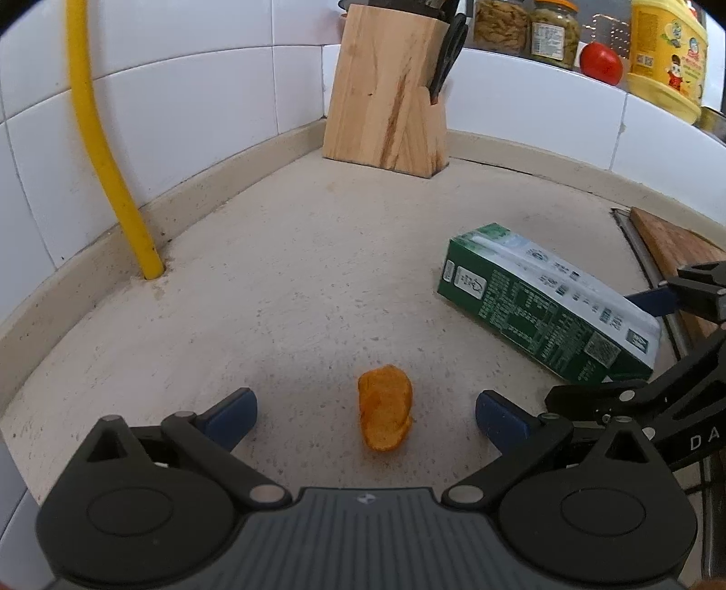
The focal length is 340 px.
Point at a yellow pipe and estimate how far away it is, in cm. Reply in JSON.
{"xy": [105, 152], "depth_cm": 17.3}
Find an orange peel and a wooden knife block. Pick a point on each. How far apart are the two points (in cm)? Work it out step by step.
Orange peel: pixel (386, 413), depth ≈ 13.8 cm
Wooden knife block: pixel (386, 91), depth ≈ 32.5 cm
Gap in the image plane ≈ 29.2 cm
Depth gap = 32.5 - 13.8 = 18.7 cm
Total distance = √(gap in the image plane² + depth gap²) = √(29.2² + 18.7²) = 34.7 cm
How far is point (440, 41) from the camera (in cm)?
26.6
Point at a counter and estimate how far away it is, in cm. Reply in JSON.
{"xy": [295, 253], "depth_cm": 25.3}
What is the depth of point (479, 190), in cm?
35.3
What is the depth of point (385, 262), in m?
0.244
